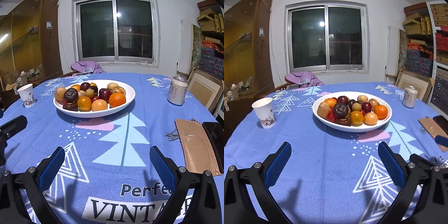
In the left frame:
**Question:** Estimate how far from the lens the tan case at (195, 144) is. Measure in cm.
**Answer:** 16.7 cm

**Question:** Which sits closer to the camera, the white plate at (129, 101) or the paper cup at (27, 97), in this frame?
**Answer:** The white plate

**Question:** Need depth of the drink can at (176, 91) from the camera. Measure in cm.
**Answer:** 29.6 cm

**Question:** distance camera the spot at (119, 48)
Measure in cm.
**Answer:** 129.3 cm

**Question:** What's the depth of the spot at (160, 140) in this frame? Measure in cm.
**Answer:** 19.6 cm

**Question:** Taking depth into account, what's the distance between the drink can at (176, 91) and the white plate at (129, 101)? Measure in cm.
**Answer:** 17.8 cm

